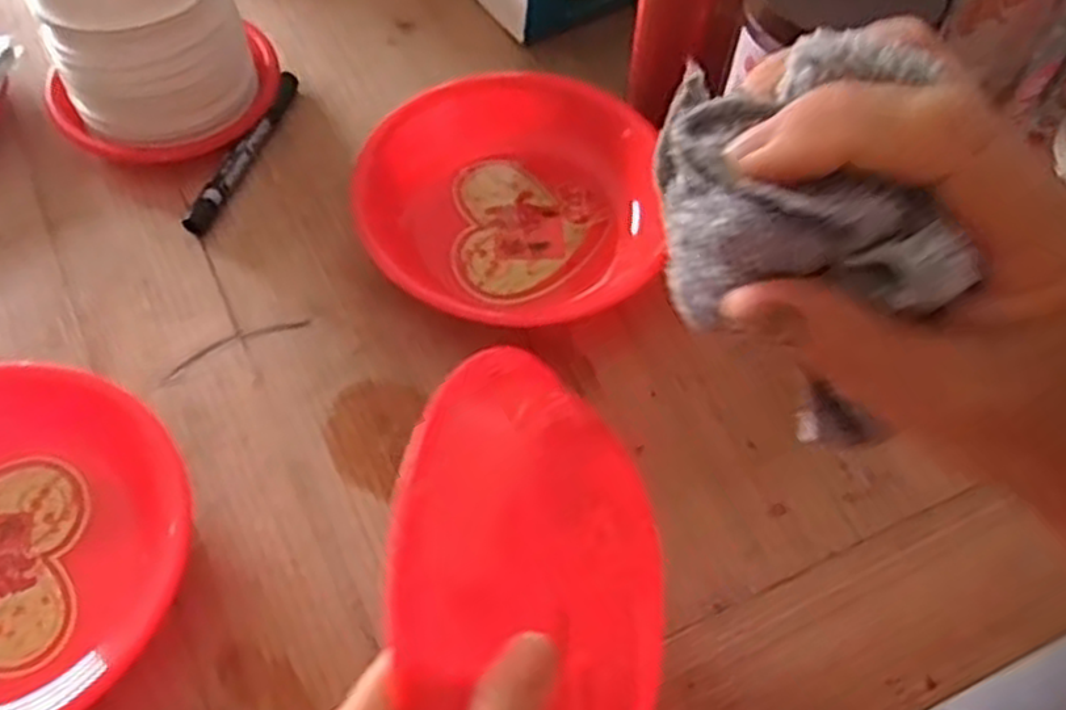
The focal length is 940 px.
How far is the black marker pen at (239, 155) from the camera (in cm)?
59.6
